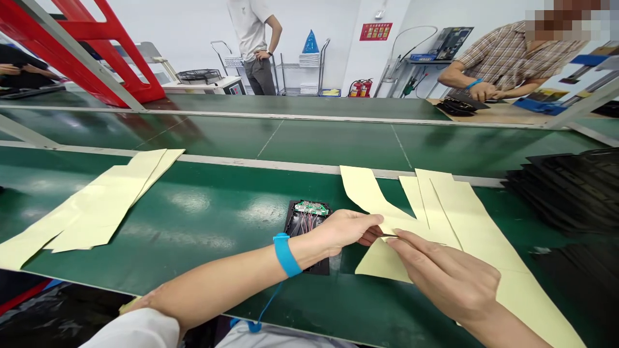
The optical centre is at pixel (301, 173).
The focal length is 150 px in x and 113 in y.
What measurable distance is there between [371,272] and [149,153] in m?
0.81

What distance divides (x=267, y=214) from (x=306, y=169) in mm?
208

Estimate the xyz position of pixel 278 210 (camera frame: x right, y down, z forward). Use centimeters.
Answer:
(-5.7, 12.1, 38.3)

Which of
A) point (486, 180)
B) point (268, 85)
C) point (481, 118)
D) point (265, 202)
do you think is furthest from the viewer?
point (268, 85)

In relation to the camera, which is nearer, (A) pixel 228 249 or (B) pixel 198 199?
(A) pixel 228 249

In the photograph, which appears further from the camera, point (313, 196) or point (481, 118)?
point (481, 118)

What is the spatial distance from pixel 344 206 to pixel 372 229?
0.14 meters

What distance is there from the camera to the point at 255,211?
38.2cm

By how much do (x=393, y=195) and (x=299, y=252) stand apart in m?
0.34

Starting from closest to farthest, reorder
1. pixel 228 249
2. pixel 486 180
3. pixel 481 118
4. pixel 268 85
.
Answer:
pixel 228 249
pixel 486 180
pixel 481 118
pixel 268 85

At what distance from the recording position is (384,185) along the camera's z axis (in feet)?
1.42

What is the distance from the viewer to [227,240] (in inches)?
13.15

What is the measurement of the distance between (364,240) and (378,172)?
30.1 centimetres

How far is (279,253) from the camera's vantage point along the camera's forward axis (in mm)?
194

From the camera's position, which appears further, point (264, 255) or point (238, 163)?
point (238, 163)

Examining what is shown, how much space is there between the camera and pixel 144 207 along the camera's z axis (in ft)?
1.34

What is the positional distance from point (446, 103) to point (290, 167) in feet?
3.46

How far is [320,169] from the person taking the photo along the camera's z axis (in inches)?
18.58

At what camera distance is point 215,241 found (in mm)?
336

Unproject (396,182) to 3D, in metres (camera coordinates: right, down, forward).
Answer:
(0.277, 0.034, 0.445)

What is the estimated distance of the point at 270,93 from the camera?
6.264ft

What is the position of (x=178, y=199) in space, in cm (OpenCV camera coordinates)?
(-33.4, 9.1, 41.7)

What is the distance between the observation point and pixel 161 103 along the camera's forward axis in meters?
1.03
